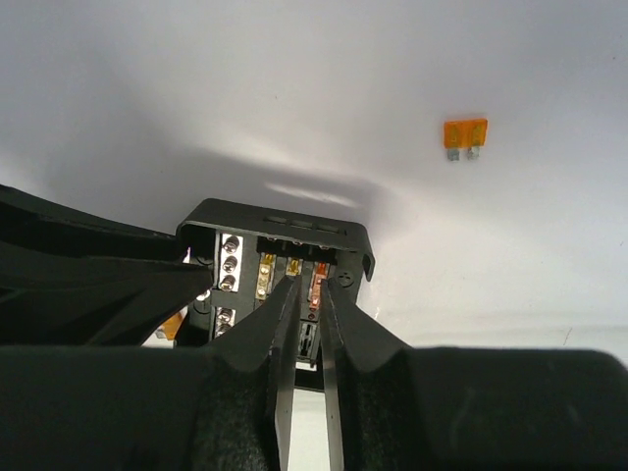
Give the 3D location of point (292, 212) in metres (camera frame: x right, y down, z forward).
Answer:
(-0.012, -0.013, 0.194)

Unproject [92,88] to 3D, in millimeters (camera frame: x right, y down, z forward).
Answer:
(-102, -68, 174)

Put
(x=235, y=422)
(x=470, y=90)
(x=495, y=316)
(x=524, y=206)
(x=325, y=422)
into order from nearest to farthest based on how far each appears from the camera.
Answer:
(x=235, y=422) → (x=470, y=90) → (x=524, y=206) → (x=495, y=316) → (x=325, y=422)

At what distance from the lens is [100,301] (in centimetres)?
13.9

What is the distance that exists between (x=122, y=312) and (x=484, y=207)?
0.170 m

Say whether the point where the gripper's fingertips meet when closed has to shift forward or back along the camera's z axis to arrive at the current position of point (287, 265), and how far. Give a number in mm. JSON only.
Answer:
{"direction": "forward", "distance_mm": 29}

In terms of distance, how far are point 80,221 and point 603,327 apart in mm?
271

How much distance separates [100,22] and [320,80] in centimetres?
9.7

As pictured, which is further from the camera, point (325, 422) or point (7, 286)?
point (325, 422)

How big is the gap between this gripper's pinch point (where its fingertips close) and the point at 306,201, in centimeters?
5.7

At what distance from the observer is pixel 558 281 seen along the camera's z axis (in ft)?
0.675

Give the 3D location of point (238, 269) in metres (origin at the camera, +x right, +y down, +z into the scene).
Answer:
(-0.036, 0.015, 0.181)

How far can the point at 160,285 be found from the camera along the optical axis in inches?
6.15

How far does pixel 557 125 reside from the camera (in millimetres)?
173

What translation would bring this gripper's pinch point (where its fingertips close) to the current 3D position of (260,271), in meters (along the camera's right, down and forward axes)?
(-0.020, -0.003, 0.027)

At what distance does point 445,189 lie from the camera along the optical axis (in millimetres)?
187

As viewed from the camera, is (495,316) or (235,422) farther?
(495,316)

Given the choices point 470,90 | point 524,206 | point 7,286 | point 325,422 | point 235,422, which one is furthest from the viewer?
point 325,422

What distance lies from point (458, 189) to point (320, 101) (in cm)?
7.9

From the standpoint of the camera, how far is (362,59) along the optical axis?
165 mm

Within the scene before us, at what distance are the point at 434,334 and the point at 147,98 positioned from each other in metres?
0.194

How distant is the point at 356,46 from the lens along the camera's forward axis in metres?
0.163

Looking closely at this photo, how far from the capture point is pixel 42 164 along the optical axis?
0.189 m

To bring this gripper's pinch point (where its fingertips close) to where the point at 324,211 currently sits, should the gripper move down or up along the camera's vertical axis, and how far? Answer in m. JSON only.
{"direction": "up", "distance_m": 0.031}

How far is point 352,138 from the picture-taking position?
17.9 cm

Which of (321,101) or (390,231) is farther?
(390,231)

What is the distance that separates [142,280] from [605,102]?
0.688 feet
